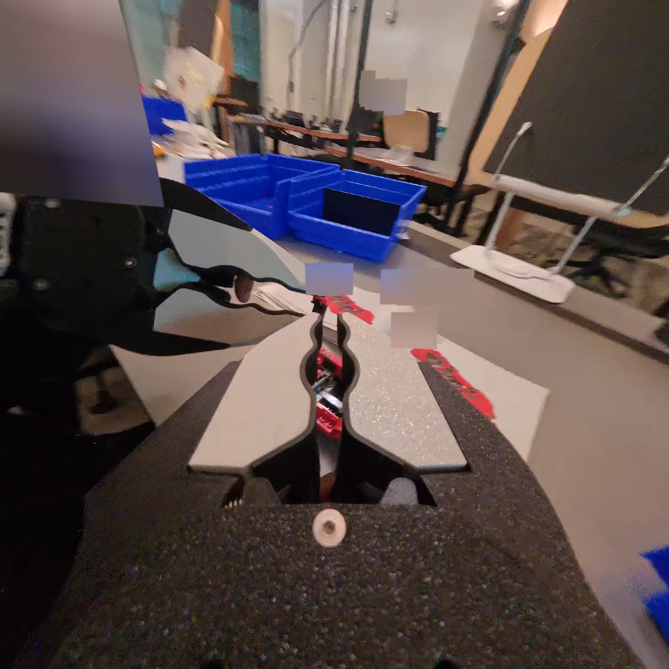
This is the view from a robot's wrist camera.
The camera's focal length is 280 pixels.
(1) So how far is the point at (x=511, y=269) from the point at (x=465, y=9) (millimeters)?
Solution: Best guess: 5046 mm.
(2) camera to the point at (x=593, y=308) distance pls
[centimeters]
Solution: Estimated at 52.2 cm.
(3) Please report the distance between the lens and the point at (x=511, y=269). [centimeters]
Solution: Close to 59.0 cm.
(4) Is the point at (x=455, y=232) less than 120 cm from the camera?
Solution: No
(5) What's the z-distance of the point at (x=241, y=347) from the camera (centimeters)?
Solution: That's 31.2 cm.
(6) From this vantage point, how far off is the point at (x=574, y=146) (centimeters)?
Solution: 45.9 cm from the camera.
